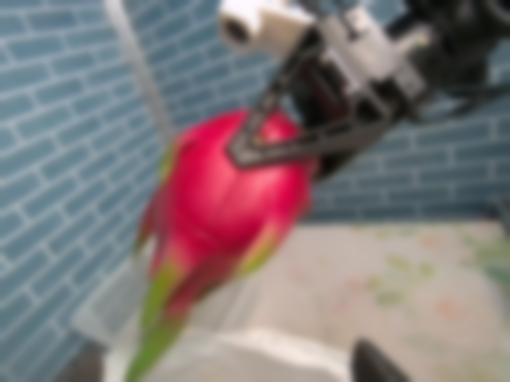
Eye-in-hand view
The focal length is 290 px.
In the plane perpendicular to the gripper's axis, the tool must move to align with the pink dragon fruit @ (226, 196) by 2 millimeters right and 22 millimeters up.
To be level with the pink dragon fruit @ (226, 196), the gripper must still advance 60 millimeters.
